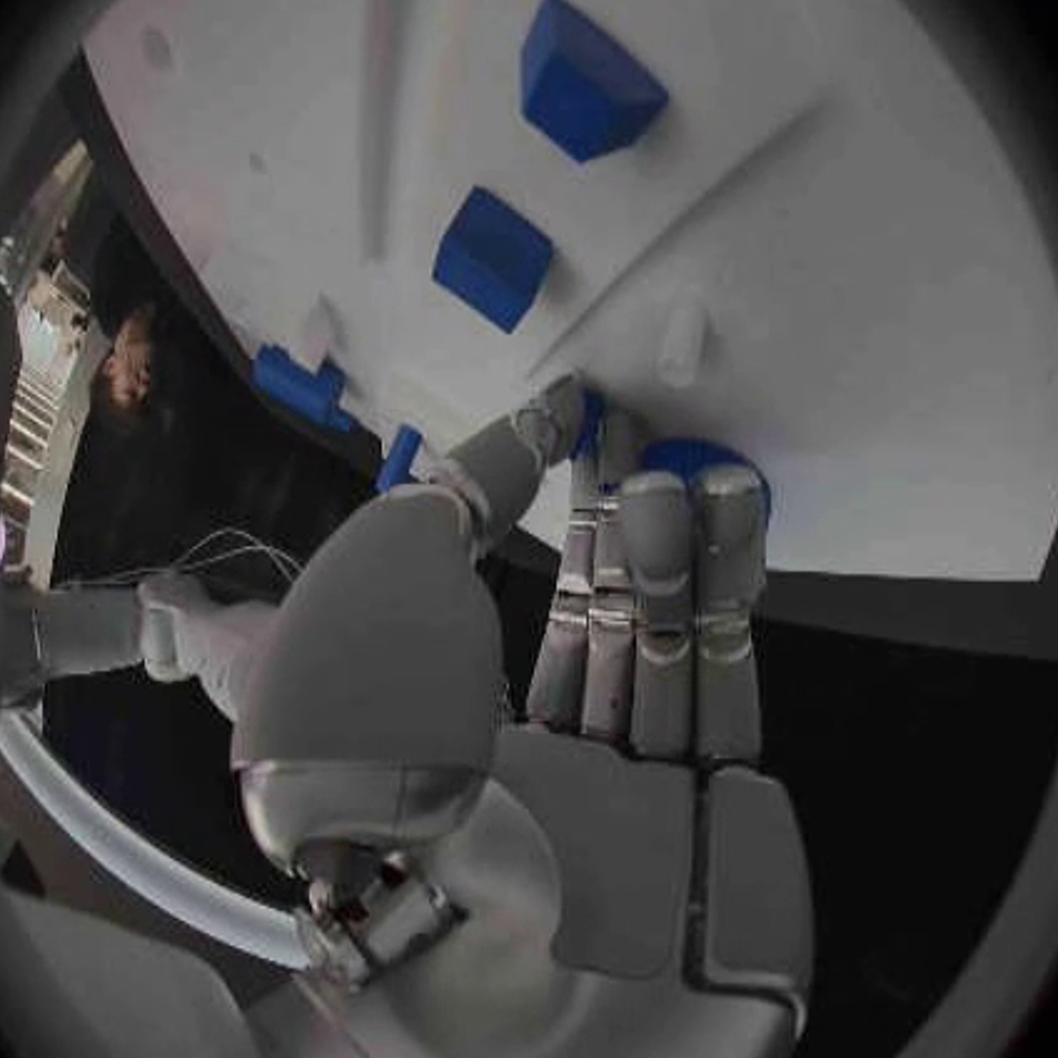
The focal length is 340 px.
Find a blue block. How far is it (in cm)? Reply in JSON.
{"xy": [490, 258], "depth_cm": 5.8}
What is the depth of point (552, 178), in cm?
5.1
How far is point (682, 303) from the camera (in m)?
0.067
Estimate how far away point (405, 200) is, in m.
0.074
